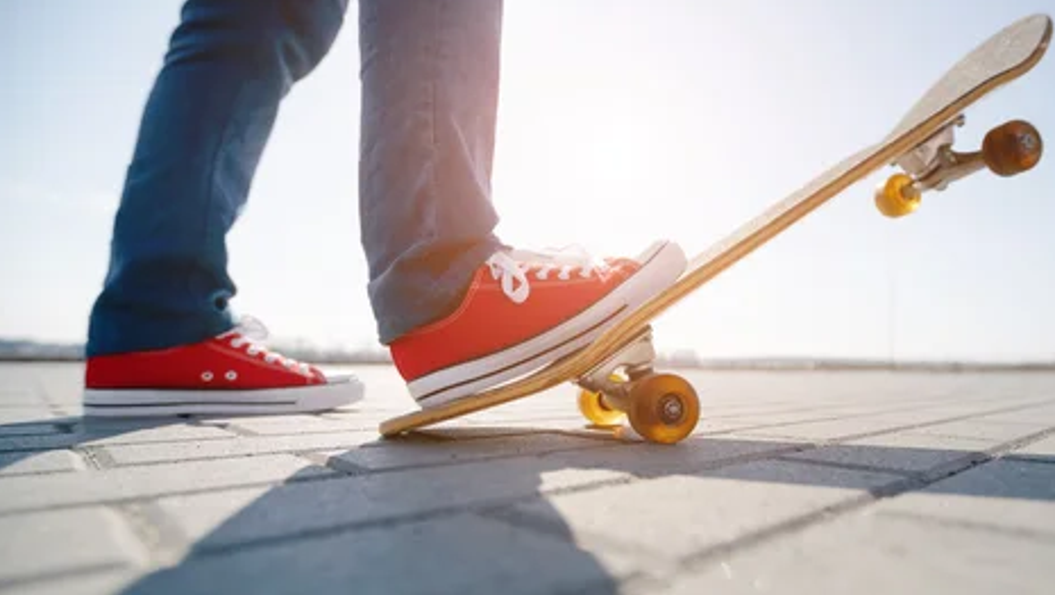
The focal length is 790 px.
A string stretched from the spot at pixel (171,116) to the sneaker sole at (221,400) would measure 31.7 centimetres.
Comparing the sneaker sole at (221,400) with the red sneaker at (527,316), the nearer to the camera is the red sneaker.
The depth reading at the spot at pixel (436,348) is 66.0 centimetres.
